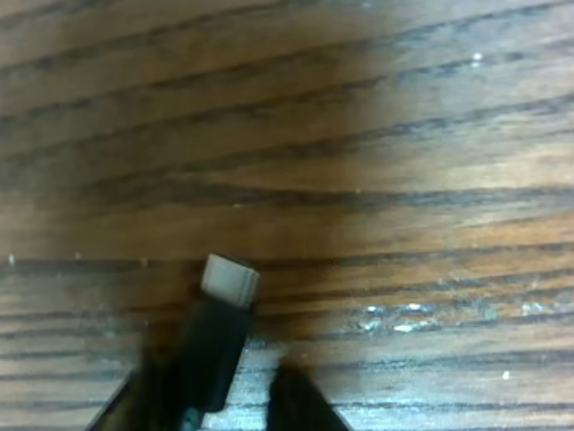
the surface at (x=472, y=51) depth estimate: 82 millimeters.
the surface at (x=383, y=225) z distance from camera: 90 millimeters.
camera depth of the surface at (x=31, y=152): 83 millimeters.
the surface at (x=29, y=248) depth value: 89 millimeters.
